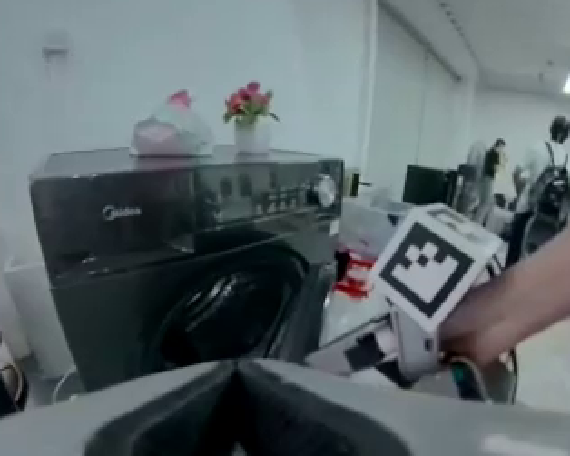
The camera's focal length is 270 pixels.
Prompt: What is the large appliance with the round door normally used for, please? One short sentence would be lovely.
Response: It is normally used for washing clothes.

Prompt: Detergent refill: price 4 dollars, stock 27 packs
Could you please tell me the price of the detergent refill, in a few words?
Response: 4 dollars

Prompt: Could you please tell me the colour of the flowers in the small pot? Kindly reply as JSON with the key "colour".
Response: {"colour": "pink"}

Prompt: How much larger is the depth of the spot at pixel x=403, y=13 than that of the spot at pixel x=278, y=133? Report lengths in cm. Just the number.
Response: 93.4

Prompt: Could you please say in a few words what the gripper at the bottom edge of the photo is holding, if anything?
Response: Nothing, as far as can be seen

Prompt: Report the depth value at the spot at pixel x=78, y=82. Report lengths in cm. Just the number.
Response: 69.6

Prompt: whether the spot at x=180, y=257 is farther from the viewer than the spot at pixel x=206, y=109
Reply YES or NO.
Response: NO

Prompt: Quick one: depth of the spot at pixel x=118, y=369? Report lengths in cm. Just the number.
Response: 34.8

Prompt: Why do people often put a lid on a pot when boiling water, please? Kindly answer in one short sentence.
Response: A lid keeps the heat in, so the water boils faster.

